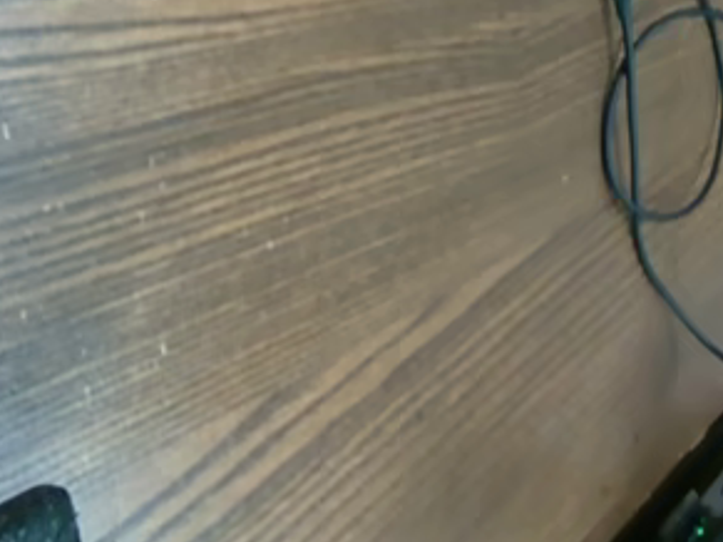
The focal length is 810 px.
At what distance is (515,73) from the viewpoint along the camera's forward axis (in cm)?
30.8

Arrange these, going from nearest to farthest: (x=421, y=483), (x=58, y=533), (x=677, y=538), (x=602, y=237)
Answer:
(x=58, y=533) < (x=421, y=483) < (x=602, y=237) < (x=677, y=538)

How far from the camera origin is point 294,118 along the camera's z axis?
242mm

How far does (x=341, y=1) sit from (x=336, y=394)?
127 mm

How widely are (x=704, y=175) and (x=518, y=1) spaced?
20.8 cm

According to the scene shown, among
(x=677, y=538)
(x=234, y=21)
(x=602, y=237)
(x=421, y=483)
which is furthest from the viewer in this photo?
(x=677, y=538)

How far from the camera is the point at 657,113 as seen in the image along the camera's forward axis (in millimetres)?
392

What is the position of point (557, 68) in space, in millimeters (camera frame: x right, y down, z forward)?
(82, -85, 327)

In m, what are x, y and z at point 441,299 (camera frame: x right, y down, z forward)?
(0.031, 0.011, 0.305)

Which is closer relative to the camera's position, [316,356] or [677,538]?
[316,356]

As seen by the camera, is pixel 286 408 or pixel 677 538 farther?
pixel 677 538

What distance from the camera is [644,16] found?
1.202 feet

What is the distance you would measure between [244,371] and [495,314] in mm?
122

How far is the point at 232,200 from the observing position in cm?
23.4

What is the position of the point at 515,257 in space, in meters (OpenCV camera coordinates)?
(0.065, -0.006, 0.332)

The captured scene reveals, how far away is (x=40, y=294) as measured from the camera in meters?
0.204

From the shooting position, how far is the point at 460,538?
0.345m

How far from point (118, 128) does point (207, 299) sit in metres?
0.054

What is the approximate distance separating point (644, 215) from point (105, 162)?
0.286 meters

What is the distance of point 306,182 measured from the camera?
0.823ft

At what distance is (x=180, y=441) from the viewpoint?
0.239m

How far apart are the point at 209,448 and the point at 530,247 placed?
0.160m
